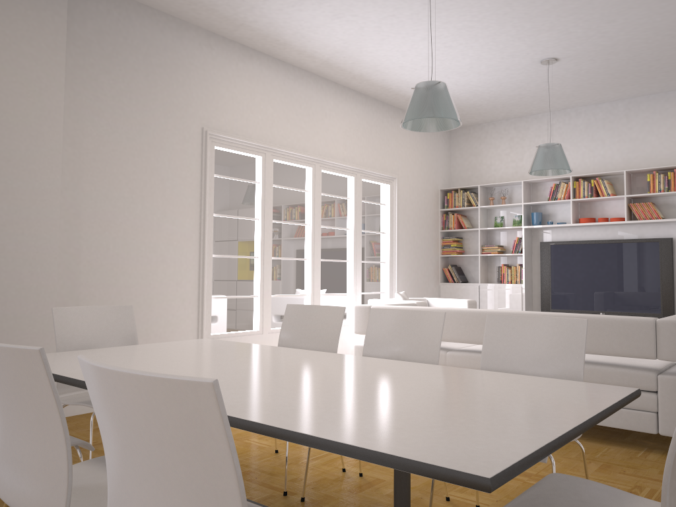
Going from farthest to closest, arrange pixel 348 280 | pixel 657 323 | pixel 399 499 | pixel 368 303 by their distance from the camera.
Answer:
1. pixel 348 280
2. pixel 368 303
3. pixel 657 323
4. pixel 399 499

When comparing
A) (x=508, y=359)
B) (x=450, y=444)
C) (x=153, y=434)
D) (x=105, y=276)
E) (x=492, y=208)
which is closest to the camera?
(x=153, y=434)

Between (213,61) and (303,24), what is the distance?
38.0 inches

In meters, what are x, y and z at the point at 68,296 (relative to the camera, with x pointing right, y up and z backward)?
(-2.11, -0.43, -4.58)

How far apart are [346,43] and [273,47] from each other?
2.52 ft

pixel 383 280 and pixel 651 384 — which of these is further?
pixel 383 280

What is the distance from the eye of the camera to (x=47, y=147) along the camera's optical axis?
4311 millimetres

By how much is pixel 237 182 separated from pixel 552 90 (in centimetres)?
427

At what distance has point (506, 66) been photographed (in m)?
6.64

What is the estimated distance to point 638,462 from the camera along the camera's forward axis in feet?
11.6

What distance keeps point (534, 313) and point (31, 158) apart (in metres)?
3.80

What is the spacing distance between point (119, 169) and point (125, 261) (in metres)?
0.78

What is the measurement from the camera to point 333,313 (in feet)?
11.4

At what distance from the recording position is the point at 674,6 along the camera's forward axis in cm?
515

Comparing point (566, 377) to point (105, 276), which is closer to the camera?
point (566, 377)

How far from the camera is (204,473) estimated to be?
1.07 metres

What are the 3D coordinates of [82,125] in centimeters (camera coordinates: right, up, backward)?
(-206, 93, -471)

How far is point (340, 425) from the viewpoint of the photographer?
59.2 inches

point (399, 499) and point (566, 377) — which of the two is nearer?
point (399, 499)

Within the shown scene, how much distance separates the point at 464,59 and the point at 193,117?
9.93ft

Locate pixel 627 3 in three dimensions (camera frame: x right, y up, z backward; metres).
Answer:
(2.53, 2.07, -5.11)

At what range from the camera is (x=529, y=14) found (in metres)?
5.34

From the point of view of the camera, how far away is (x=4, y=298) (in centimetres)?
405
